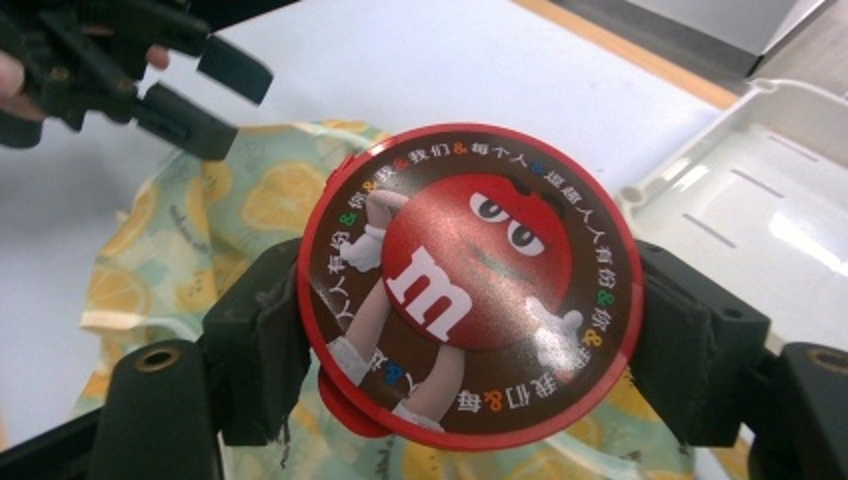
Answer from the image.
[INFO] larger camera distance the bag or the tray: the tray
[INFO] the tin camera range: 0.08 m
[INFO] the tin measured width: 0.06 m
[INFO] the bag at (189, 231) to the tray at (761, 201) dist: 0.35 m
